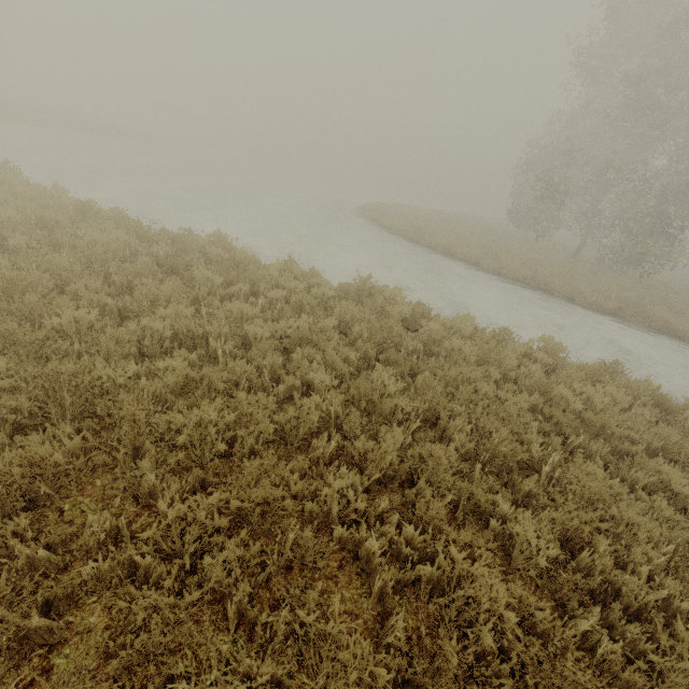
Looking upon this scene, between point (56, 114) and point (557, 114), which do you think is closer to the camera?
point (557, 114)

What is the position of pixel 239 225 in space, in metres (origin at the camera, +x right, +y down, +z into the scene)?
(-4.37, -4.96, 14.35)

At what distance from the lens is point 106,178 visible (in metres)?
17.0

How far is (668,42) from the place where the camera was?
15.9 m

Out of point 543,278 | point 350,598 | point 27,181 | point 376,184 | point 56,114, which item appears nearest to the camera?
point 350,598

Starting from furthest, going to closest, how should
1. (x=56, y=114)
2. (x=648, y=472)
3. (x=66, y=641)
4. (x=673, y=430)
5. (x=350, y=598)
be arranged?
(x=56, y=114) > (x=673, y=430) > (x=648, y=472) > (x=350, y=598) > (x=66, y=641)

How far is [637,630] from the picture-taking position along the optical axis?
9.27 ft

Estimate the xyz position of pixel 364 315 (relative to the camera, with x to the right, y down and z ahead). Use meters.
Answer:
(0.40, -0.57, 6.93)

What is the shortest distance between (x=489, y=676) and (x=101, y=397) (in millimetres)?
4562

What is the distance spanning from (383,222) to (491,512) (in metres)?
19.9

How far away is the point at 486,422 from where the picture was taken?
4.57 m

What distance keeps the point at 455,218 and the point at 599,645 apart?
32.2 m

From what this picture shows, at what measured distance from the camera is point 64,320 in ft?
14.5

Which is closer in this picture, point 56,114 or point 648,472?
point 648,472

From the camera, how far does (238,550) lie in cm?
257

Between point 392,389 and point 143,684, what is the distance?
356 centimetres

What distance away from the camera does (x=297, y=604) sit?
2514mm

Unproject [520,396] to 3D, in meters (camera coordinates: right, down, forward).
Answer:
(2.69, 0.80, 5.26)

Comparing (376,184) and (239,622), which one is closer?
(239,622)

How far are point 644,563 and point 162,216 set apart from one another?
15.1m

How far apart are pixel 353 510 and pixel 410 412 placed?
207cm

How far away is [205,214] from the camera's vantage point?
1478cm

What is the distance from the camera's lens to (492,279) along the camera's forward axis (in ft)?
49.5
